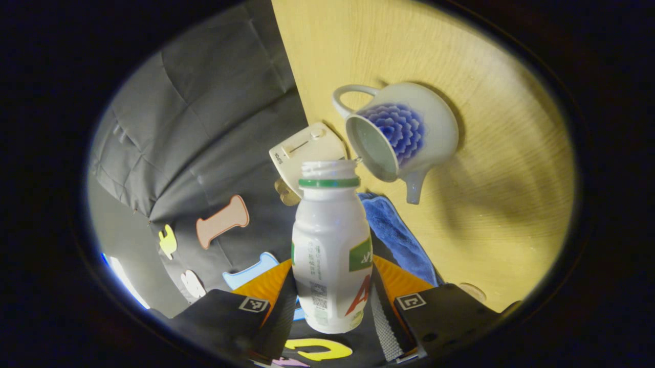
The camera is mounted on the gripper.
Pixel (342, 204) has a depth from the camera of 9.0 cm.
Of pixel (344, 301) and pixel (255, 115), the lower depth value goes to pixel (344, 301).
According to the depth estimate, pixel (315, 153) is 33.6 cm from the camera.
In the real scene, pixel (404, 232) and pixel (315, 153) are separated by 28.2 cm, point to point.
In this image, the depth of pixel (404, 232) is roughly 33.2 cm.
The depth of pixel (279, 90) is 53.0 cm.
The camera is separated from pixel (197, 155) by 57.6 cm.
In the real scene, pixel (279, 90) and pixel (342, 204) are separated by 66.4 cm, point to point.
